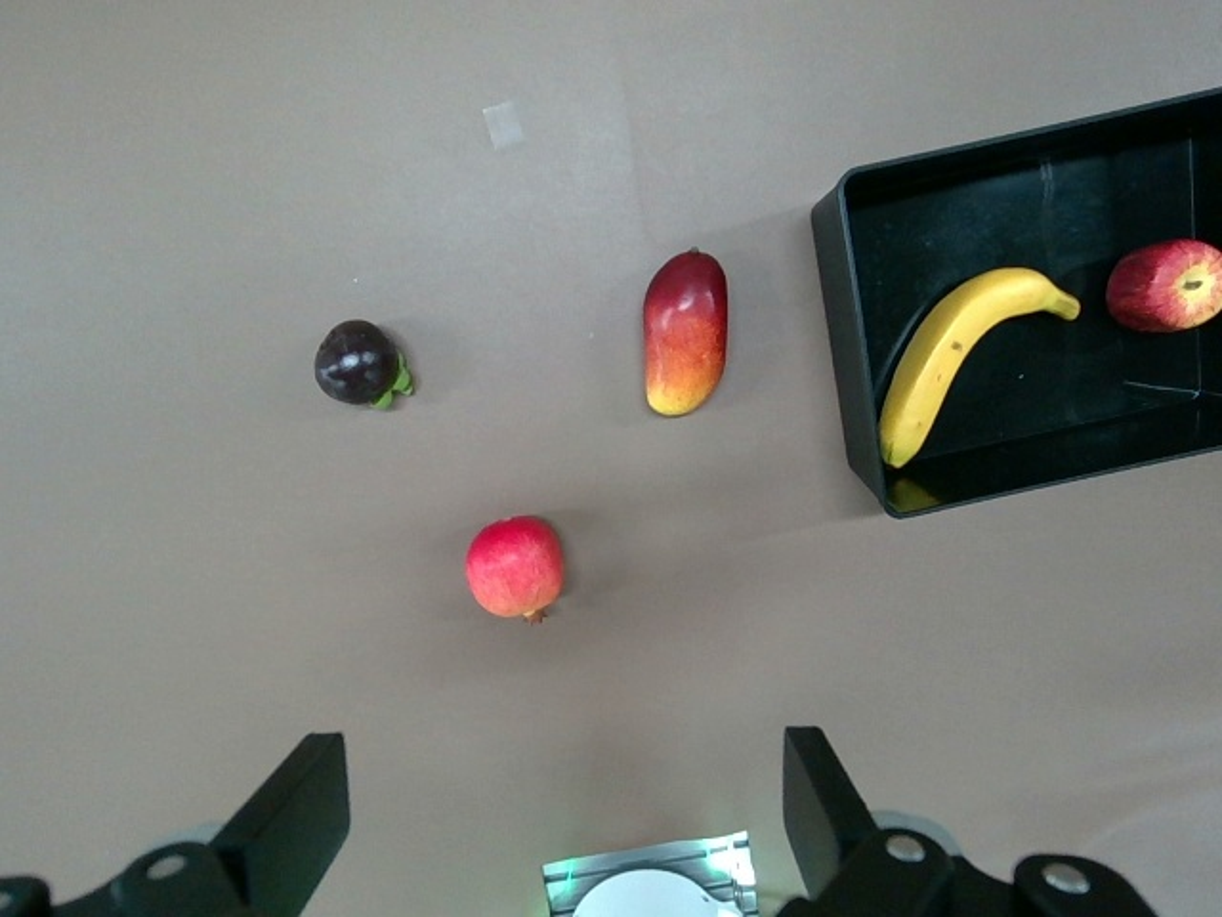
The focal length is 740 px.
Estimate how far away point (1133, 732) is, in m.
0.680
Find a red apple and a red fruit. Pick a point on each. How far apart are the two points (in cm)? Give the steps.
Red apple: at (1165, 287), depth ≈ 53.4 cm
Red fruit: at (516, 558), depth ≈ 56.2 cm
Offset in the image plane ≈ 51.6 cm
Depth offset = 56.2 − 53.4 = 2.8 cm
Straight-line distance = √(offset in the image plane² + depth offset²) = √(51.6² + 2.8²) = 51.7 cm
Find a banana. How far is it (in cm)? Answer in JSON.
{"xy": [999, 295], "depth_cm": 55.5}
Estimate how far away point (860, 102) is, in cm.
55.7
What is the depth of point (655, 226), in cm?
57.1
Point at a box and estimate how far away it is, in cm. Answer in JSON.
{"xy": [1054, 402], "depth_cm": 61.1}
